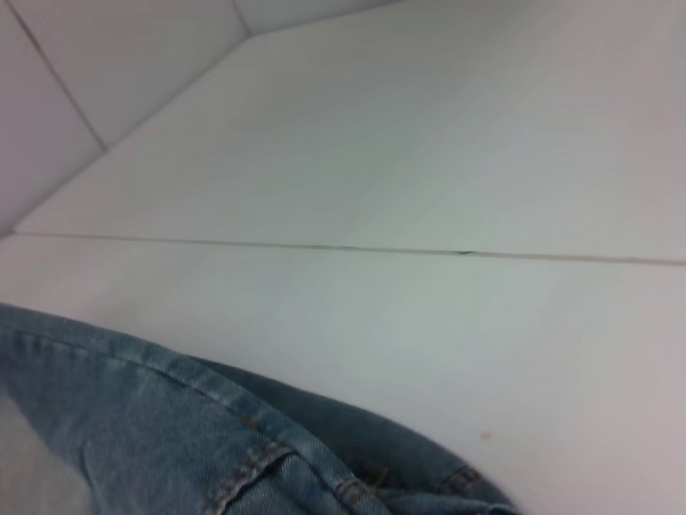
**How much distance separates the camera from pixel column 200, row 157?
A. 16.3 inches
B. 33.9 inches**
B

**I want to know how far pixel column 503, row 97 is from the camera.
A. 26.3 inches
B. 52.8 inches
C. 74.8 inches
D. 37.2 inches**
A

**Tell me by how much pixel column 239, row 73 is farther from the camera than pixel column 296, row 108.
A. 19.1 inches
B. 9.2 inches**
B

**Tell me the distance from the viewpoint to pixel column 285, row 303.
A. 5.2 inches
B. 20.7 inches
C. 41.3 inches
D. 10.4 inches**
B

